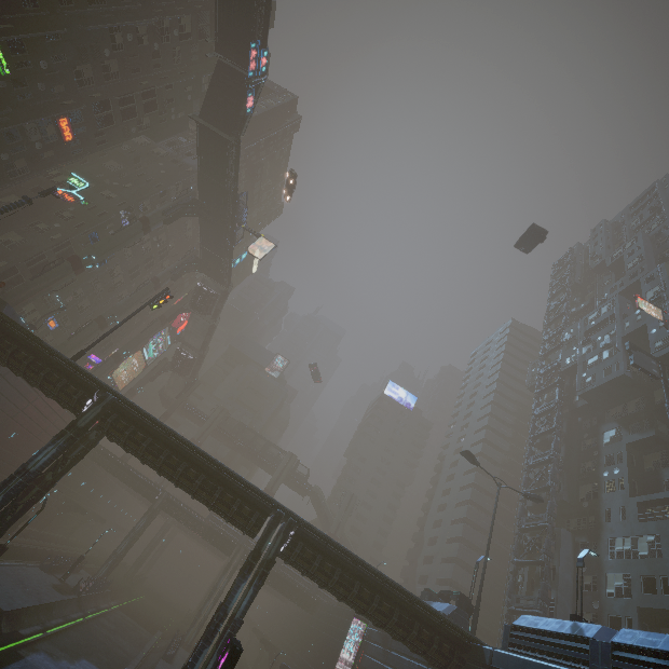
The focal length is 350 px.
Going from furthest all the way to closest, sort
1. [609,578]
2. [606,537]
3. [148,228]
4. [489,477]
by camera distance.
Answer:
1. [489,477]
2. [148,228]
3. [606,537]
4. [609,578]

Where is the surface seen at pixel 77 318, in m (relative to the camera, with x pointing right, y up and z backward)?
(-36.91, 2.25, -49.20)

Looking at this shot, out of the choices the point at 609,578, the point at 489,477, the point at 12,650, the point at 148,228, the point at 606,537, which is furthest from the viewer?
the point at 489,477

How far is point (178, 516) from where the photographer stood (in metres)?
48.9

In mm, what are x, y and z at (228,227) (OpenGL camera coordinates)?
(-14319, 14440, -46214)

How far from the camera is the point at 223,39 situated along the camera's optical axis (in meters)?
33.0

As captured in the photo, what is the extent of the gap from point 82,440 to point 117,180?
37.9 metres

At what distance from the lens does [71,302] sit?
4669 centimetres

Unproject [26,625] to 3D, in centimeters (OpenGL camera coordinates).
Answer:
(-2167, -2043, -2425)

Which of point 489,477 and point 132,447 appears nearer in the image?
point 132,447

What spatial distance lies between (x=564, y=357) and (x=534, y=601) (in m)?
30.7

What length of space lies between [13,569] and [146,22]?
167 feet

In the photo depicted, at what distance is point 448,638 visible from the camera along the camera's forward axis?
65.9 feet

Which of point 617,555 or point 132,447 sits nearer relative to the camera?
point 132,447

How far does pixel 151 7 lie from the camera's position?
34.5m

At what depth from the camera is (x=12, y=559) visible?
103ft

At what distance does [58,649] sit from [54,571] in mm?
14008

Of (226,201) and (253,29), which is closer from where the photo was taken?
(253,29)

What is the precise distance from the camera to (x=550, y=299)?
66061mm

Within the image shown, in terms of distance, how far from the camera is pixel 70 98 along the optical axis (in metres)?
32.5

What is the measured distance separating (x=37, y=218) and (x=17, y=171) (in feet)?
25.9

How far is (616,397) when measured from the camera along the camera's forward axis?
40.1 meters

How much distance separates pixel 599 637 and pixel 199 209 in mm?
52027
